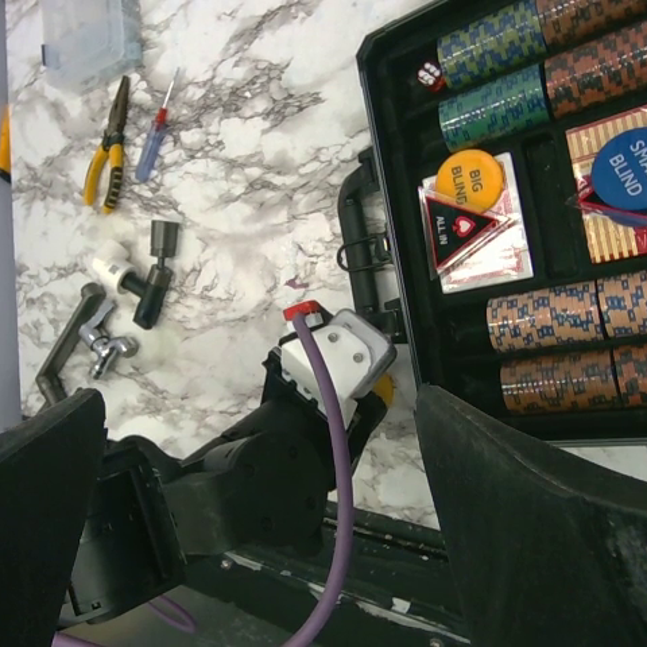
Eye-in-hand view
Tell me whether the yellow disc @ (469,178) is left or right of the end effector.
Right.
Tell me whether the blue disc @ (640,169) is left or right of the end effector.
Right.
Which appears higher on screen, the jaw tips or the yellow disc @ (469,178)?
The yellow disc @ (469,178).
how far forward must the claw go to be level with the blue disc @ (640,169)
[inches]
Roughly 7.5 inches.
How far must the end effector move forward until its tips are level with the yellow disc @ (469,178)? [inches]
Roughly 9.8 inches.
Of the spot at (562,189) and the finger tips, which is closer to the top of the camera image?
The spot at (562,189).
